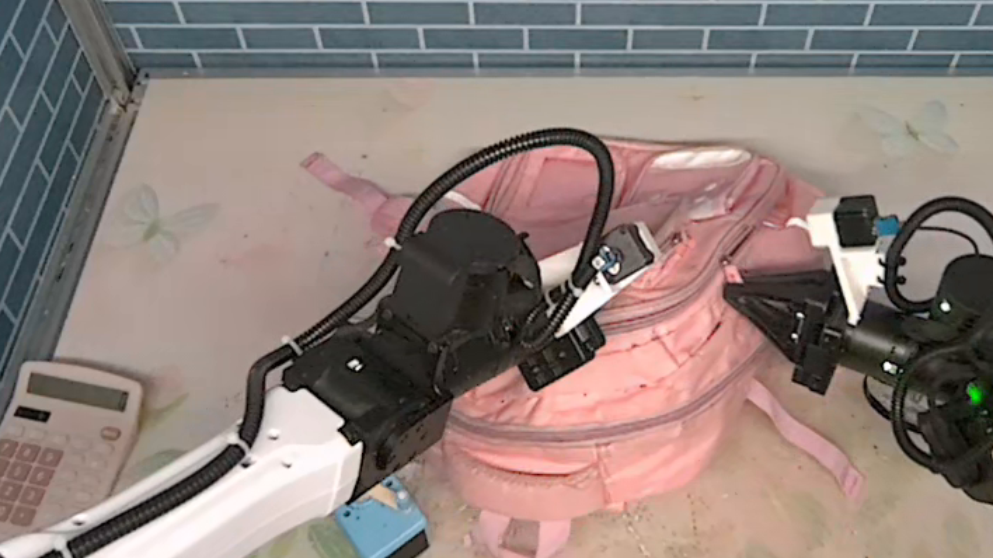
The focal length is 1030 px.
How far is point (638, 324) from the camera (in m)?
0.780
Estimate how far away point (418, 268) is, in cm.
59.9
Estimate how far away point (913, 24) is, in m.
1.224
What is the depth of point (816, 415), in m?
0.944
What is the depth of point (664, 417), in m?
0.781
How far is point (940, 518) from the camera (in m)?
0.899
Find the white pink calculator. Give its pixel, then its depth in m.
(61, 439), 0.918 m
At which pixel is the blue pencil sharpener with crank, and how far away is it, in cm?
(387, 527), 82.6 cm
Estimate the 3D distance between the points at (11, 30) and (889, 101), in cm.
96.8
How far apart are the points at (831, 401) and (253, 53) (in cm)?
78.2
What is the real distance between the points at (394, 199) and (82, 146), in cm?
40.7
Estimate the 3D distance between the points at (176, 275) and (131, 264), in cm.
5.5
